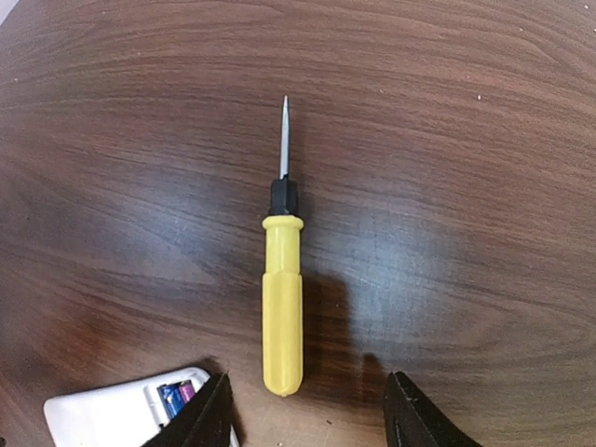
Prompt: How broad is the yellow handle at (282, 279)?
A) 0.030 m B) 0.017 m
Response: B) 0.017 m

Prompt: So how far away from us is the yellow handle at (282, 279) in this picture?
A) 0.134 m B) 0.066 m
Response: A) 0.134 m

